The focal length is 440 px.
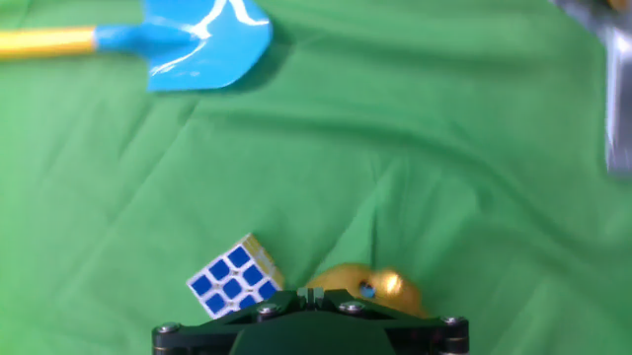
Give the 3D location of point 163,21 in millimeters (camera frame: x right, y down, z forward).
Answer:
(-140, -137, 403)

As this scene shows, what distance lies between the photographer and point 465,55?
0.413 meters

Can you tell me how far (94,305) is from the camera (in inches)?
16.00

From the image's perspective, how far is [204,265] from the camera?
0.408 meters

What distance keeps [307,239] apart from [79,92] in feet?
0.811

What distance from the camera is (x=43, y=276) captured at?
1.332ft

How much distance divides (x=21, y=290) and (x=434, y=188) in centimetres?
38.8

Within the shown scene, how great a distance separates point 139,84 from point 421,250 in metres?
0.300

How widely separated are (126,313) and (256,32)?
0.919ft

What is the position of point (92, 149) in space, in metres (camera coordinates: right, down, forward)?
(-0.206, -0.022, 0.408)

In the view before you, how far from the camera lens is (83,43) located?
405mm

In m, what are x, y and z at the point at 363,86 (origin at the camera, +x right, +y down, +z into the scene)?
(0.042, -0.081, 0.412)

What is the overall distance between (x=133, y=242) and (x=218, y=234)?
77mm

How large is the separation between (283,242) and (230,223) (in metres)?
0.052

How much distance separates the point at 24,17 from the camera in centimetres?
40.8

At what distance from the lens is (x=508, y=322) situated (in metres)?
0.408

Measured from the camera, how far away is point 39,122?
0.407m

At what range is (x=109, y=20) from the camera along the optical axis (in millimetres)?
410
